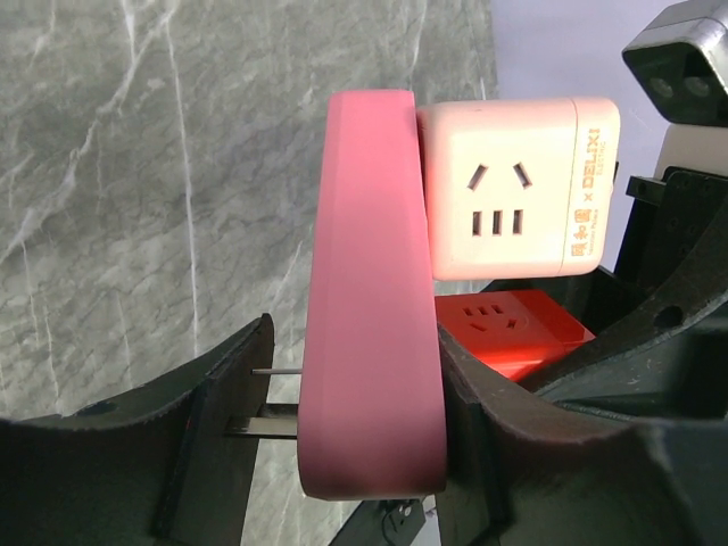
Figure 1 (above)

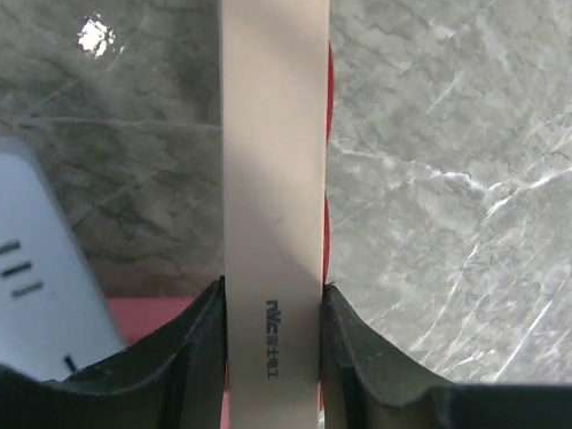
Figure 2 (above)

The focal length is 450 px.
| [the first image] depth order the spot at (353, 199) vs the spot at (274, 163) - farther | spot at (274, 163) |
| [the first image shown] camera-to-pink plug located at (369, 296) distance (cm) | 11 |
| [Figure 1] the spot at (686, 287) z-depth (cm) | 14 |
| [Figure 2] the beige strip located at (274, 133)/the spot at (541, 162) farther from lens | spot at (541, 162) |
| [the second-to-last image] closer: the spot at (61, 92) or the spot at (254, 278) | spot at (61, 92) |
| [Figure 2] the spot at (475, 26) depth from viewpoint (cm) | 23 |
